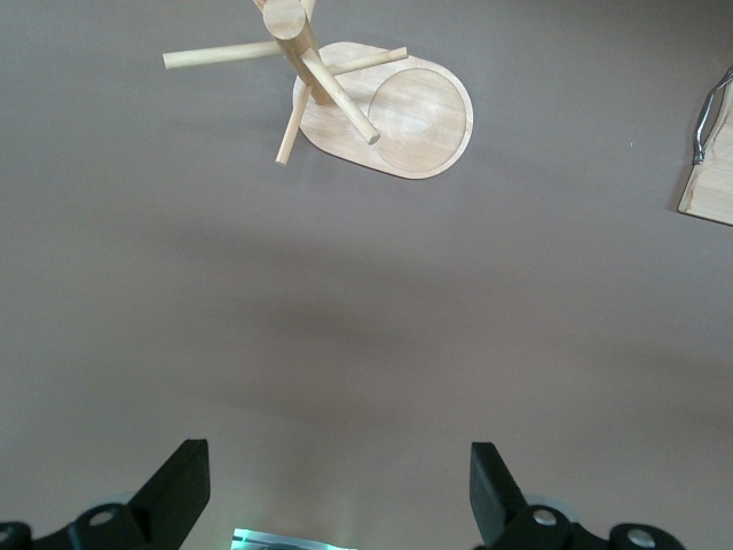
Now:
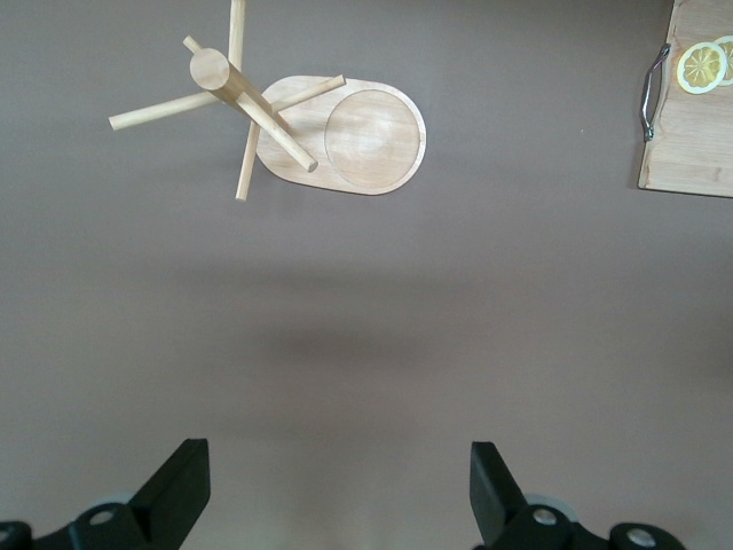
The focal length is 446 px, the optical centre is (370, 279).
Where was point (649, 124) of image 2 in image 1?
[702, 147]
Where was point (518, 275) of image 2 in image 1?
[541, 282]
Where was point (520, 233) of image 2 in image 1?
[551, 239]
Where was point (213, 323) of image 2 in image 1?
[225, 286]
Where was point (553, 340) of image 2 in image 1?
[565, 353]
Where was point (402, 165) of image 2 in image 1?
[443, 152]
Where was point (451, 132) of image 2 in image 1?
[499, 125]
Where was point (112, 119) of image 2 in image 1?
[166, 56]
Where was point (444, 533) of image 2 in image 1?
[425, 527]
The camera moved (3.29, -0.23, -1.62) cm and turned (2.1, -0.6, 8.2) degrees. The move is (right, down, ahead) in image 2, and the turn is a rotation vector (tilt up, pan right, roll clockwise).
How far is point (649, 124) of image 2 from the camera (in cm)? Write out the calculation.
In image 1: (702, 147)
Lens distortion: small
Without the rotation = (702, 147) rotated by (-2.1, 0.6, -8.2) degrees = (684, 118)
Parallax in x = 684 - 649 = 35 px
Pixels from centre = 684 - 370 = 314 px
Depth = (focal length * move right - pixels from centre * move ahead) / parallax = (446 * 3.29 - 314 * (-1.62)) / 35 = (1467.34 - (-508.68)) / 35 = 1976.02 / 35 = 56.5 cm
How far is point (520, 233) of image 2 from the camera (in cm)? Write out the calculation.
In image 1: (551, 239)
Lens distortion: small
Without the rotation = (551, 239) rotated by (-2.1, 0.6, -8.2) degrees = (549, 230)
Parallax in x = 549 - 520 = 29 px
Pixels from centre = 549 - 370 = 179 px
Depth = (focal length * move right - pixels from centre * move ahead) / parallax = (446 * 3.29 - 179 * (-1.62)) / 29 = (1467.34 - (-289.98)) / 29 = 1757.32 / 29 = 60.6 cm
